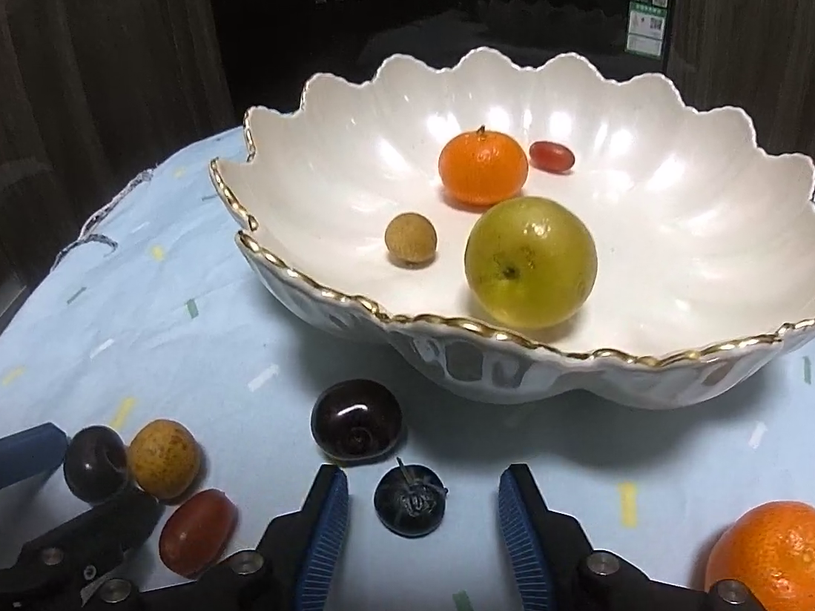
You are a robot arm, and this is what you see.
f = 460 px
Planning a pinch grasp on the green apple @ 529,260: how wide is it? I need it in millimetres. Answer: About 46 mm.
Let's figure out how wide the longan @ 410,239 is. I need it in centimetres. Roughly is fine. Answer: About 2 cm.
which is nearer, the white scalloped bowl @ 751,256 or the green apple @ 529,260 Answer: The green apple.
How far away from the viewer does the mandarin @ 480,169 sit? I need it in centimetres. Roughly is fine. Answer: About 21 cm.
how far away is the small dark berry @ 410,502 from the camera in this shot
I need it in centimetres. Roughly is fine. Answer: About 12 cm.
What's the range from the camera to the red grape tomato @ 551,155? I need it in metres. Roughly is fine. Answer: About 0.25 m.
